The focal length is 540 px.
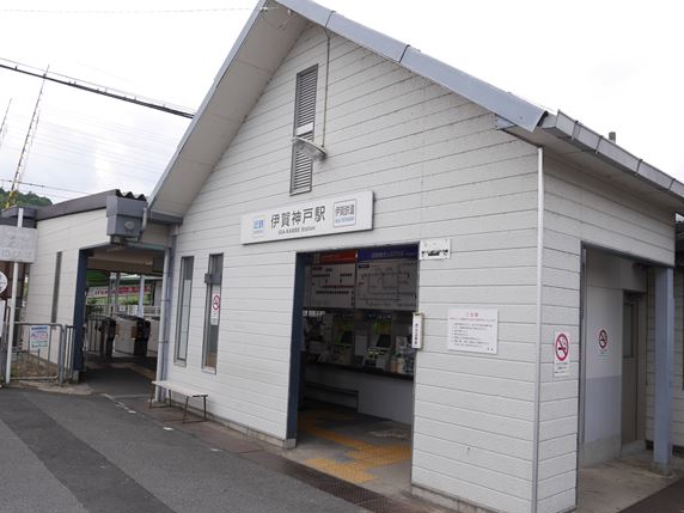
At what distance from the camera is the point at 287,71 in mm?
8191

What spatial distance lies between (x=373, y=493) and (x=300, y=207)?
3.69 m

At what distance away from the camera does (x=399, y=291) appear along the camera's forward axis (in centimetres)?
971

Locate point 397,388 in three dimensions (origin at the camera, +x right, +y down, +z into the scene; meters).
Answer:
(0.97, 2.29, 9.42)

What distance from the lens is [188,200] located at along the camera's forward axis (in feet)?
32.6

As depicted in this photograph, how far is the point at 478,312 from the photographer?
514cm

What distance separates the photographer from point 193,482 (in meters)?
5.76

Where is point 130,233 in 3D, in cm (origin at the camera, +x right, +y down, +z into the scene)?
(-374, -40, 957)

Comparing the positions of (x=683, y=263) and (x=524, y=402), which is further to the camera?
(x=683, y=263)

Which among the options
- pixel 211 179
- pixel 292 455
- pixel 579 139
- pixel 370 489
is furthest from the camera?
pixel 211 179

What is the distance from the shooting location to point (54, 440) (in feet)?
23.2

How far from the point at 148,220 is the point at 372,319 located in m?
4.53

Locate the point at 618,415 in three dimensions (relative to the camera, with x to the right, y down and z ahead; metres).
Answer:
(3.84, 2.21, 7.54)

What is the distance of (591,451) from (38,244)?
47.0 feet

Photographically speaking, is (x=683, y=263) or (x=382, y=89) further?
(x=683, y=263)

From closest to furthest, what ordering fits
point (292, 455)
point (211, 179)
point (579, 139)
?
point (579, 139) → point (292, 455) → point (211, 179)

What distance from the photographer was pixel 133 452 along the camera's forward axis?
6.76m

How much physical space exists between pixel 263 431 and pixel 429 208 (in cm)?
408

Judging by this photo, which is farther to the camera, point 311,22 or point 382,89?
point 311,22

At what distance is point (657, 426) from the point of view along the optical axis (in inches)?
278

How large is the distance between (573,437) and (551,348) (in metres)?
0.92

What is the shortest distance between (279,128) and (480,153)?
377 cm

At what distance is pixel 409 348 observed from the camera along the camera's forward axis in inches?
372
